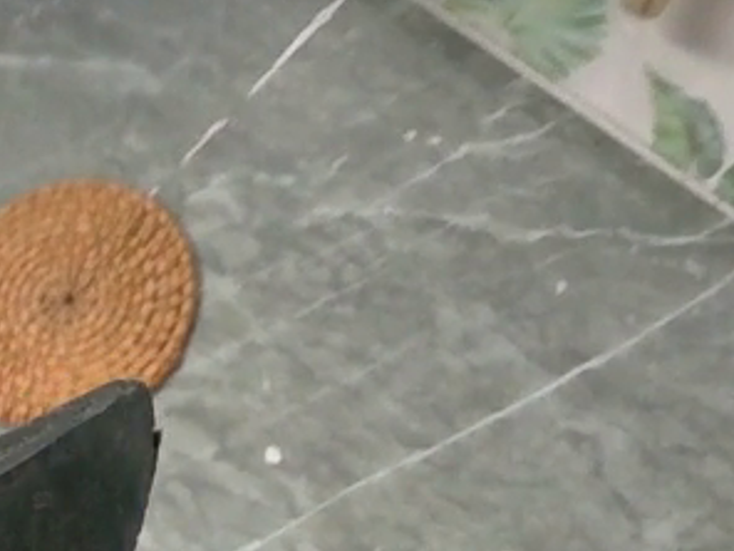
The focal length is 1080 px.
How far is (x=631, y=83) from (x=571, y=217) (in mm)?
65

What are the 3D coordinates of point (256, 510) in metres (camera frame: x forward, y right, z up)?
(0.419, -0.041, -0.089)

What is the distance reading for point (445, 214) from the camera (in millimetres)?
448

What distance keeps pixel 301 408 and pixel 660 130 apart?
187 millimetres

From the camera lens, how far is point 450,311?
43.4cm

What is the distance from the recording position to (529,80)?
0.46 metres

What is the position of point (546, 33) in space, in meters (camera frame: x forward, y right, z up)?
(0.463, 0.079, 0.105)

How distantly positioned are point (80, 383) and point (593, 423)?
0.20m

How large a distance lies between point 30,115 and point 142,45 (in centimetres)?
5.7

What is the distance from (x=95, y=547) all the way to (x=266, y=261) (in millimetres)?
320

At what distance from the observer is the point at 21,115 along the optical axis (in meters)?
0.49

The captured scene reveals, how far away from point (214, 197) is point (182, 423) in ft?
0.32

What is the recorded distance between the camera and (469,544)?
1.318ft

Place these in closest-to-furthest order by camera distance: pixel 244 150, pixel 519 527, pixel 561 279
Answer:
1. pixel 519 527
2. pixel 561 279
3. pixel 244 150

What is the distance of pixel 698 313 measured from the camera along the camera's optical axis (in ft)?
1.37

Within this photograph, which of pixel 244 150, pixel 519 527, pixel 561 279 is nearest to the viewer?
pixel 519 527

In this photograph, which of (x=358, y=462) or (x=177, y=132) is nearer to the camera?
(x=358, y=462)

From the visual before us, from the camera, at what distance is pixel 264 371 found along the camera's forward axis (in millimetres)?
437

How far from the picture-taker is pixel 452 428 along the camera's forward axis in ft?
1.37

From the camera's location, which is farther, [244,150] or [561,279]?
[244,150]

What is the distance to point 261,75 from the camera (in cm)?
48.4

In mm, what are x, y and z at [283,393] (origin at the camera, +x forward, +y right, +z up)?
(433, -31, -46)

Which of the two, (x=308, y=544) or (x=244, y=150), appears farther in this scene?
(x=244, y=150)
